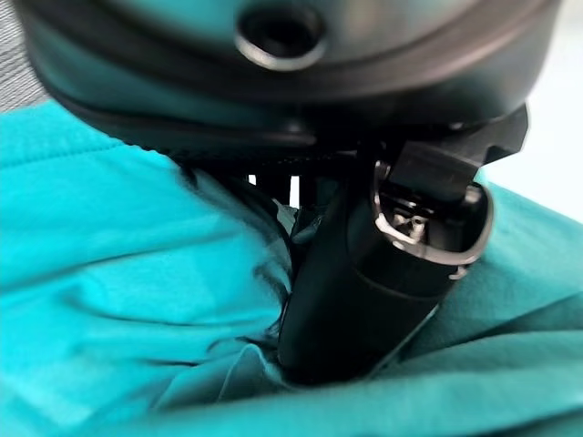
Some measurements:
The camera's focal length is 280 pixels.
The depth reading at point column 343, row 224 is 6.6cm.
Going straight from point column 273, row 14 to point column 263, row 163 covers 4.4cm.
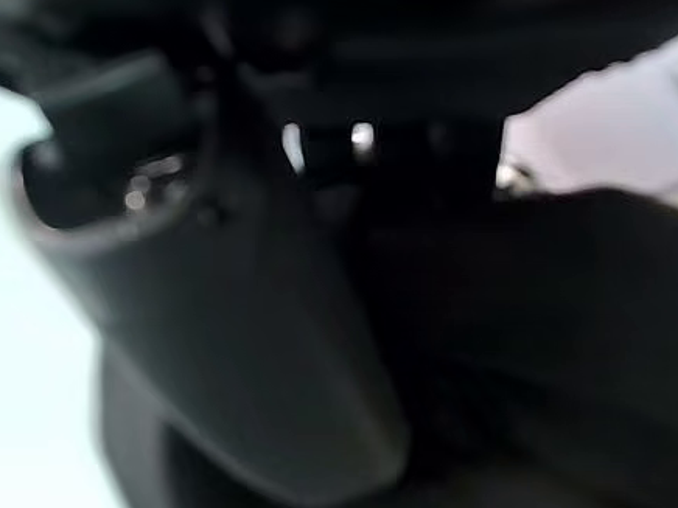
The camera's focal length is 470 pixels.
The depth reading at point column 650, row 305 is 8.9cm.
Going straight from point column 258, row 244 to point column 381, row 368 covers 3.6cm.
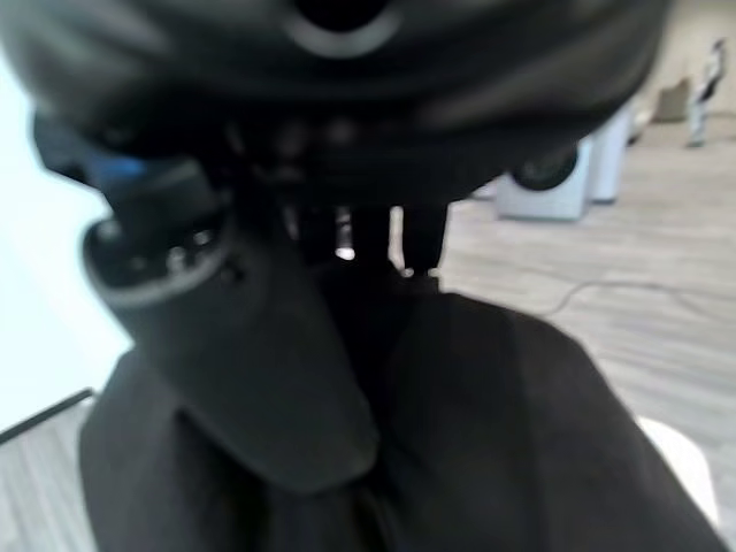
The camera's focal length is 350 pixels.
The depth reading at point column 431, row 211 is 10.6cm.
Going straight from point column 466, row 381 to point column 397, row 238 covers 5.0cm.
